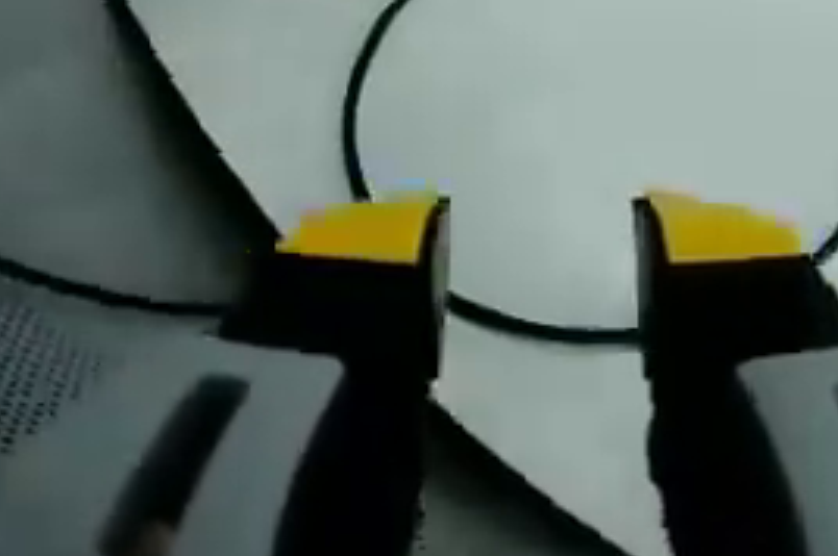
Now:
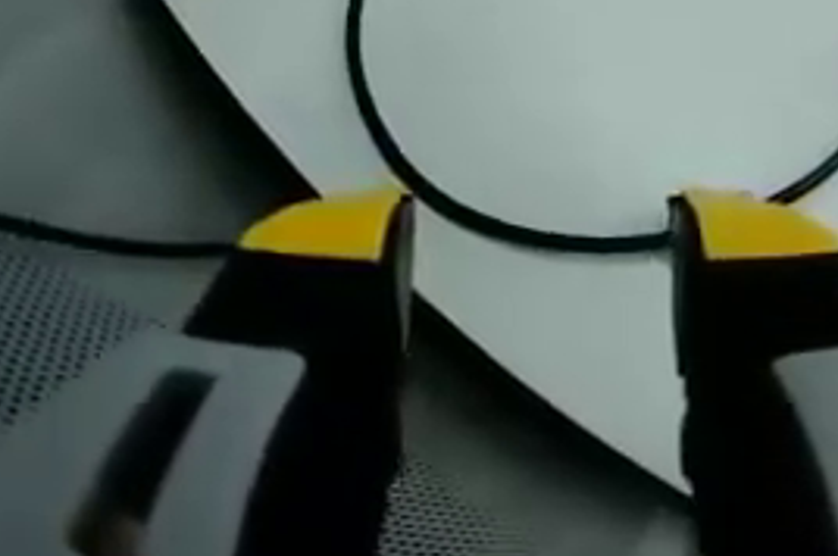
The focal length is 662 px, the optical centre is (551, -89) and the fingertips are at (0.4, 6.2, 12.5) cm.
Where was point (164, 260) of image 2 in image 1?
[150, 315]
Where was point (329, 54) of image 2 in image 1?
[326, 140]
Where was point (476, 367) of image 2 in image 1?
[462, 446]
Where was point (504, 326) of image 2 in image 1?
[490, 409]
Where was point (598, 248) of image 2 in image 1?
[582, 339]
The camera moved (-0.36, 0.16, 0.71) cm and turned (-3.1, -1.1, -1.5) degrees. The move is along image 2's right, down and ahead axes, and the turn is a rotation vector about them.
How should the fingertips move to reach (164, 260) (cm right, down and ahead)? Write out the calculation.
In image 1: (150, 315)
Lens distortion: too large to triangulate
Estimated depth ≈ 19.8 cm
Right of the camera ≈ -15.0 cm
Down from the camera ≈ 13.6 cm
From the fingertips = (right, down, depth) - fingertips = (-15.0, 13.6, 19.8) - (0.4, 6.2, 12.5) = (-15.4, 7.4, 7.3) cm
If I closed now, would that point be between the fingertips? no
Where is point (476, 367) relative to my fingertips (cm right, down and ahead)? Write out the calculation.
In image 1: (462, 446)
Lens distortion: too large to triangulate
Estimated depth ≈ 19.4 cm
Right of the camera ≈ -2.7 cm
Down from the camera ≈ 16.3 cm
From the fingertips = (right, down, depth) - fingertips = (-2.7, 16.3, 19.4) - (0.4, 6.2, 12.5) = (-3.1, 10.1, 6.9) cm
If I closed now, would that point be between the fingertips? no
